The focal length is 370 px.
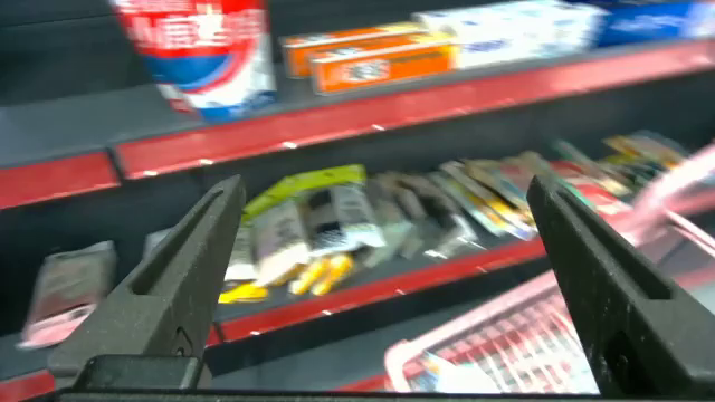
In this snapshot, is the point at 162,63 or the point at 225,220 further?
the point at 162,63

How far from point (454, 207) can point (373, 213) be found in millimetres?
192

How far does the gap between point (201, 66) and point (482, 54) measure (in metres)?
0.343

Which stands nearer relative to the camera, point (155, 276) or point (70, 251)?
point (155, 276)

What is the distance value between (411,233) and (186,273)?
695mm

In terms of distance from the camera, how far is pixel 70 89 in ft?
1.683

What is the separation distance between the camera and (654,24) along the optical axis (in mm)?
503

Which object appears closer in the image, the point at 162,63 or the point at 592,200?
the point at 162,63

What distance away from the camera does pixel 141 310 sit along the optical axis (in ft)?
0.252

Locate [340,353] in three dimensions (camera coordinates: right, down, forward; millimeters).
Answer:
(-27, 422, 1021)

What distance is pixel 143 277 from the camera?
0.085 metres

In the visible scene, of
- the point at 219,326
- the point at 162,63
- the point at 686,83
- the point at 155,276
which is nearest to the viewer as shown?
the point at 155,276

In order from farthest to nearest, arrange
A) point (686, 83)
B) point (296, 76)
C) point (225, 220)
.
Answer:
point (686, 83), point (296, 76), point (225, 220)

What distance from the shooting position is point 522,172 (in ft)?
2.907

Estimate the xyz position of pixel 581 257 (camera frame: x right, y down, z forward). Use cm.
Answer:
(6.2, 1.5, 9.7)

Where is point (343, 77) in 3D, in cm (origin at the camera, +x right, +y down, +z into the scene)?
(-0.8, -15.2, 44.2)

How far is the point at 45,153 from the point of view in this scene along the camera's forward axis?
0.394 metres

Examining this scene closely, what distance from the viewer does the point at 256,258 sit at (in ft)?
2.506

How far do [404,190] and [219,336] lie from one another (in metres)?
0.487

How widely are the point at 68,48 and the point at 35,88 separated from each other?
11.9 cm

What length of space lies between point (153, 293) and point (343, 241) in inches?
24.19

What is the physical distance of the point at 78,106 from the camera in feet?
1.550

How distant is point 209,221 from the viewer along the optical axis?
0.343ft
